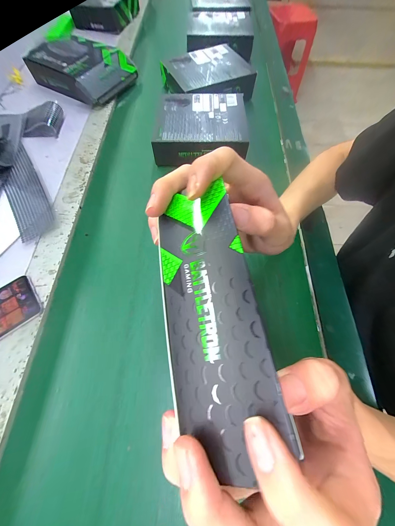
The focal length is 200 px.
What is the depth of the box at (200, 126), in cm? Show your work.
Edges: (151, 142), (249, 142)
Physical size: about 21.0 cm
Size in the image = 249 - 151 = 98 px
Depth = focal length * physical size / size in the image = 200 * 21.0 / 98 = 42.9 cm
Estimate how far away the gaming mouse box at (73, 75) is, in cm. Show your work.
Edges: (32, 49), (129, 88)
Physical size: about 26.8 cm
Size in the image = sqrt((129 - 32)^2 + (88 - 49)^2) = 105 px
Depth = focal length * physical size / size in the image = 200 * 26.8 / 105 = 51.0 cm
